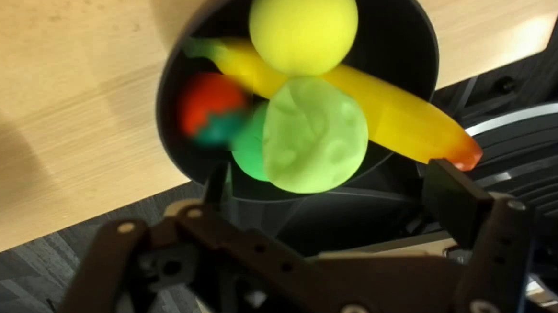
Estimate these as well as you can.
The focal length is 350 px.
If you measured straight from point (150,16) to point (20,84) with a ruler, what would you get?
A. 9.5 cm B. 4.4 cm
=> A
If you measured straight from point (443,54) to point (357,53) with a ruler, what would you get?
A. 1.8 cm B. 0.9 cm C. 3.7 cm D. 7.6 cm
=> D
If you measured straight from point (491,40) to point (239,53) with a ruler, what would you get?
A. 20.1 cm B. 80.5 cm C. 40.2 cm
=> A
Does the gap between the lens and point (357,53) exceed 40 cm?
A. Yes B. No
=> B
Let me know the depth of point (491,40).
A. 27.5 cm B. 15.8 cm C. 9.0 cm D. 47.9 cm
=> A
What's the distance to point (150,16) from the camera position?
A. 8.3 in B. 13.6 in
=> A
